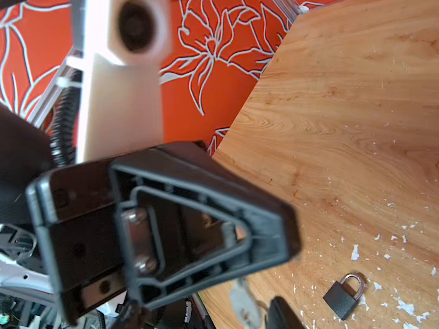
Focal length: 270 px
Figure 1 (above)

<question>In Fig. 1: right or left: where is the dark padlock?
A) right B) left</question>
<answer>A</answer>
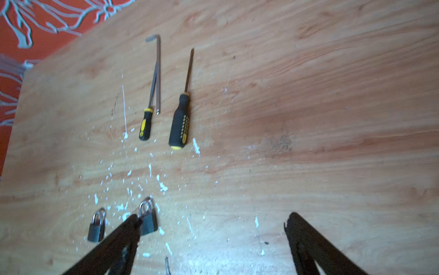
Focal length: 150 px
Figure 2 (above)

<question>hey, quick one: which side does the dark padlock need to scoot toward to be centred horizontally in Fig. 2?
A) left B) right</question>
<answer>B</answer>
